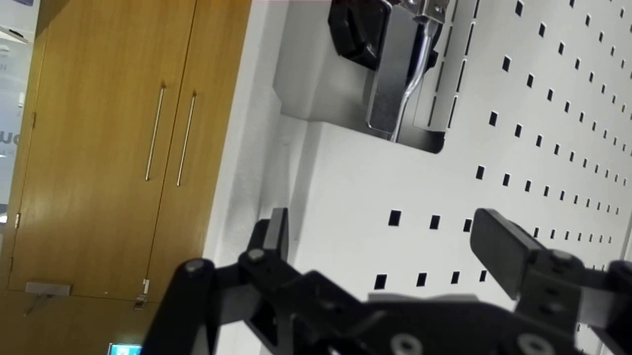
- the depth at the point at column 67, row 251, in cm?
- About 228.2 cm
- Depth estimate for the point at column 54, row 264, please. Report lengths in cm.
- About 227.0 cm
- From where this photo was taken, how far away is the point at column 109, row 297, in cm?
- About 236.1 cm
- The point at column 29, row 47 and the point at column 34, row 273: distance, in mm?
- About 1491 mm
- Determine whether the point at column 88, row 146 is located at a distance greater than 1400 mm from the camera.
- Yes
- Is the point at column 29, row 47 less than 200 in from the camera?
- Yes
